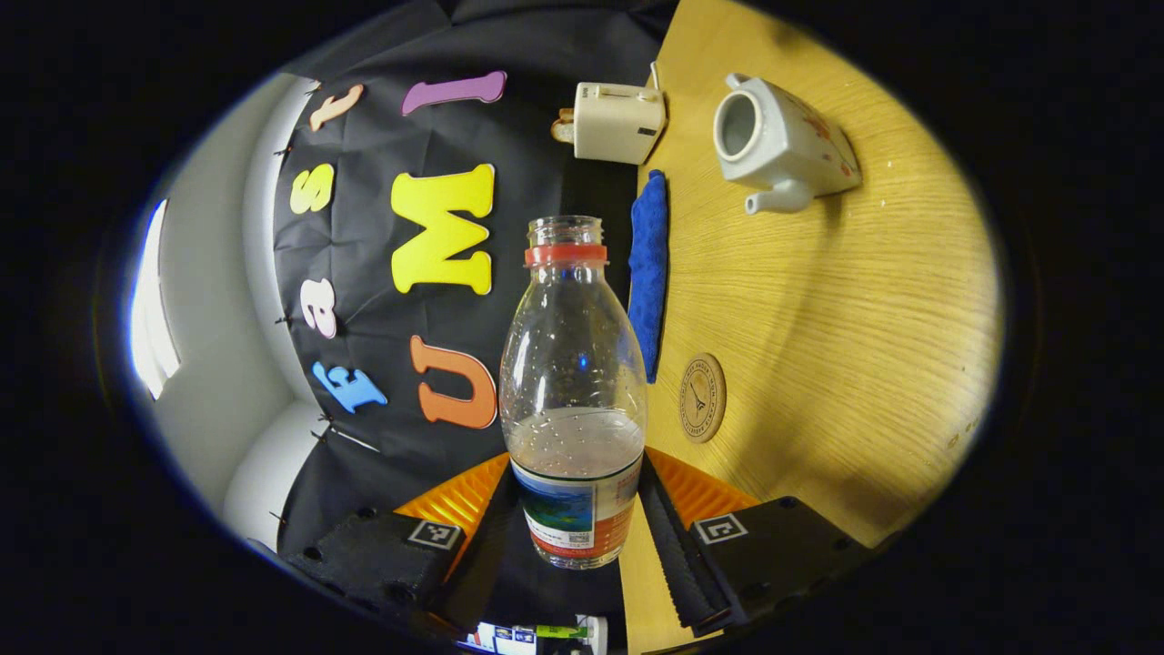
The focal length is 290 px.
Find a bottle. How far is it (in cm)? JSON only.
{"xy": [571, 398], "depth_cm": 9.1}
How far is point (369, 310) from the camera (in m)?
0.656
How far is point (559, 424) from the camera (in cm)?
9.1
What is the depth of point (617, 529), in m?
0.100
